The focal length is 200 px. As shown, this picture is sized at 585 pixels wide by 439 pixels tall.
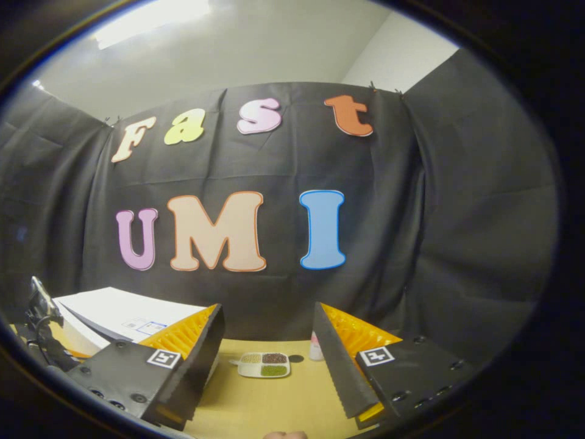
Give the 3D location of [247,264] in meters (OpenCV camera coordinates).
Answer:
(-0.152, 0.174, 0.639)

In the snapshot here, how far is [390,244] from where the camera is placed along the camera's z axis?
26.12 inches

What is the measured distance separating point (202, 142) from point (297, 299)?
2.584 ft

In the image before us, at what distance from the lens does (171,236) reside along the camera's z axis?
0.64 meters

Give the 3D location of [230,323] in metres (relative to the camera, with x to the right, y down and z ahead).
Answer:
(-0.223, 0.446, 0.617)

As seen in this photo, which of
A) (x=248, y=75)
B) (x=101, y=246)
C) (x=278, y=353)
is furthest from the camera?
(x=248, y=75)

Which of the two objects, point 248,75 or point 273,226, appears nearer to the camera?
point 273,226

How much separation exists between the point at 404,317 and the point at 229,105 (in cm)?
130.1

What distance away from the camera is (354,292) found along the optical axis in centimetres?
65.0

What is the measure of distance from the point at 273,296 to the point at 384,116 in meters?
0.96

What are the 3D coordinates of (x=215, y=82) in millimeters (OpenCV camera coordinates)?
(-404, -902, 792)

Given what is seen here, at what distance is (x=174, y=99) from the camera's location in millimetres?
770

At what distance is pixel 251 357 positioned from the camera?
47.9 cm

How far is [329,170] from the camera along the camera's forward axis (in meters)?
0.68

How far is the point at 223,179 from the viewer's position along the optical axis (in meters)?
0.67

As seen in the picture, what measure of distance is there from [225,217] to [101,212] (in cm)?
73.2

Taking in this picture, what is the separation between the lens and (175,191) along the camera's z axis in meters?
0.66

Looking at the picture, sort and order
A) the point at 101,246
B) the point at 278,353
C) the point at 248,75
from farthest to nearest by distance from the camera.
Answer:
1. the point at 248,75
2. the point at 101,246
3. the point at 278,353

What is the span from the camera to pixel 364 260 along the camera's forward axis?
654mm

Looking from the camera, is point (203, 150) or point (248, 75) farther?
point (248, 75)

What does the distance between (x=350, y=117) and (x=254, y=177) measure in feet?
1.66

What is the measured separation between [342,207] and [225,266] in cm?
47.0
